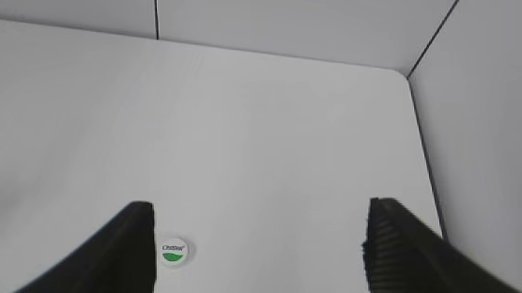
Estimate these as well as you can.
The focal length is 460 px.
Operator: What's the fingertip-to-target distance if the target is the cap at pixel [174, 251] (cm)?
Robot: roughly 40.0 centimeters
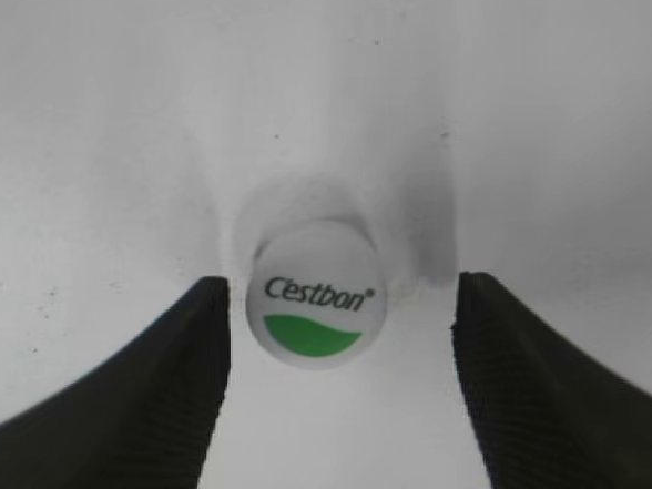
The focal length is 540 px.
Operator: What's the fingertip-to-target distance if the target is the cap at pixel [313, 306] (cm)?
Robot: roughly 1.5 centimeters
